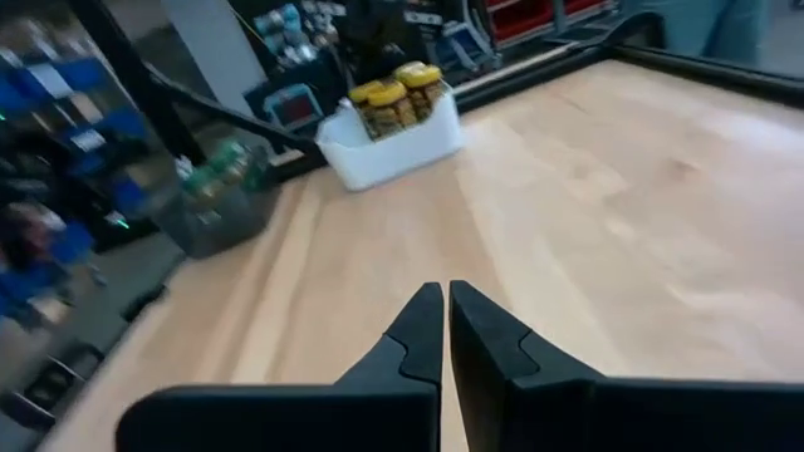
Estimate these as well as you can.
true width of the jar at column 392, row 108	5.4 cm
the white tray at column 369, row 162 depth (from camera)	55.3 cm
